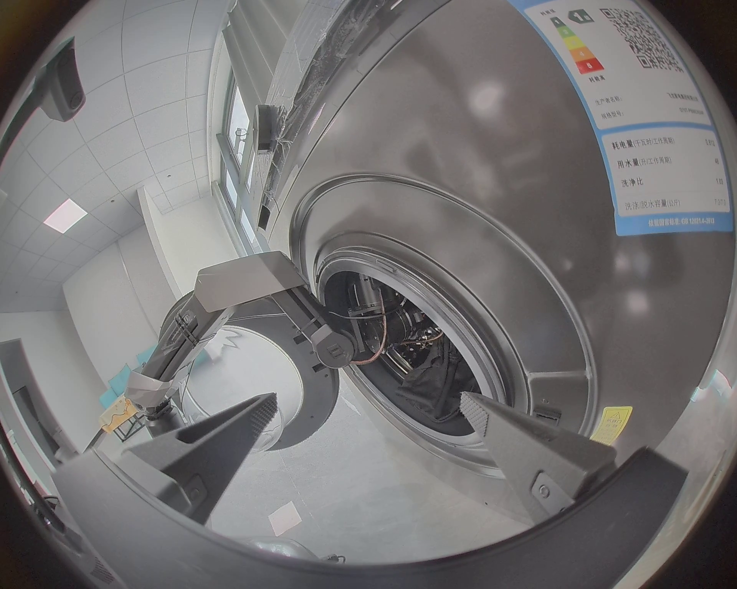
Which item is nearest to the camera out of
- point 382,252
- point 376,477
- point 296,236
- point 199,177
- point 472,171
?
point 472,171

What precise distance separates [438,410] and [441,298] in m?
0.273

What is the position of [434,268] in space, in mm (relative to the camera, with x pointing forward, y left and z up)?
(130, -44, 18)

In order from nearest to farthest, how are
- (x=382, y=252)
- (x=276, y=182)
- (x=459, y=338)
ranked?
(x=459, y=338), (x=382, y=252), (x=276, y=182)

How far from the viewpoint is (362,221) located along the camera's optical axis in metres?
0.156

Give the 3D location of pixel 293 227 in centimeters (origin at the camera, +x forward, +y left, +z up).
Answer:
(25.9, 10.5, 9.3)

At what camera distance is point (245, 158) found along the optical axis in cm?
176.4

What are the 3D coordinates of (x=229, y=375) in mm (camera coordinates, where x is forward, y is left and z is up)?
(365, 305, -180)

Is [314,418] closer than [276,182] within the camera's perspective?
No

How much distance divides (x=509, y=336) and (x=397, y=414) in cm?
33.1

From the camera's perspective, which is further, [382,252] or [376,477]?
[376,477]

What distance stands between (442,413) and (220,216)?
4339 mm

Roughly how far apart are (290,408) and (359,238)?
424 mm

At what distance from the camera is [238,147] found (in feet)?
5.374

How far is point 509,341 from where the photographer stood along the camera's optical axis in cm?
10.9

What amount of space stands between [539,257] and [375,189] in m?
0.103

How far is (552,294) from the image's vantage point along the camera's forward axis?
0.236ft

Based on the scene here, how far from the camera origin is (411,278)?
0.147m

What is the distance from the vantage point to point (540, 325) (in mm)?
85

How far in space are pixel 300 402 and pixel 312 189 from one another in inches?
16.99

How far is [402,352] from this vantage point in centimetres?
44.2

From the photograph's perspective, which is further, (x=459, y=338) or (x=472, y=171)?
(x=459, y=338)

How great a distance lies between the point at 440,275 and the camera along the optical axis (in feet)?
0.427
